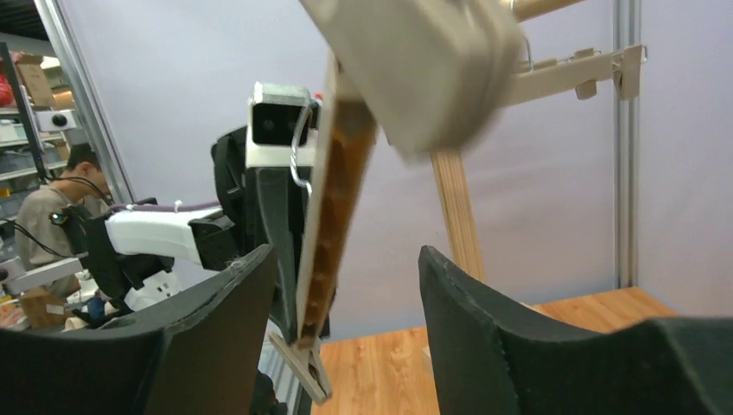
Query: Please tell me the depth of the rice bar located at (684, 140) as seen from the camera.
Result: Not in frame.
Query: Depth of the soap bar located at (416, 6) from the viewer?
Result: No soap bar visible.
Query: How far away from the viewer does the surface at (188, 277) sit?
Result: Around 79.6 cm.
